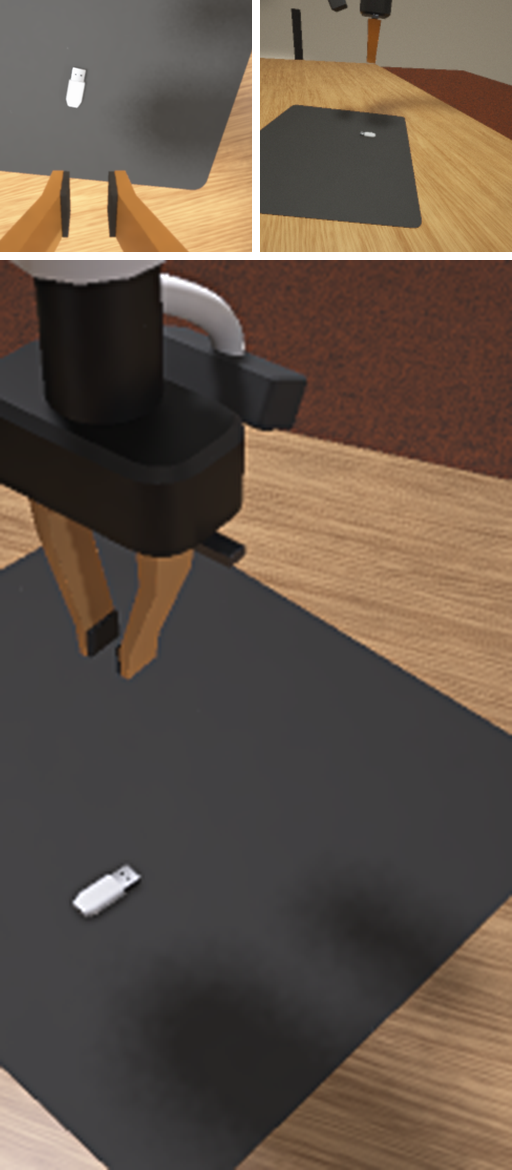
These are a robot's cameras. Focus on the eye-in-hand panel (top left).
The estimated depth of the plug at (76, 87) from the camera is 0.269m.
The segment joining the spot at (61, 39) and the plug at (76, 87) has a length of 0.045m.
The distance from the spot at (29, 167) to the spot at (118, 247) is 0.160m.
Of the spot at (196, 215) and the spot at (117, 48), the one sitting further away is the spot at (196, 215).
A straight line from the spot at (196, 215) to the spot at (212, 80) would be 0.166m long.
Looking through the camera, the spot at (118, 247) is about 0.365m away.
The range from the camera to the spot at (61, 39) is 0.258m.
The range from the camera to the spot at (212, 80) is 0.290m.
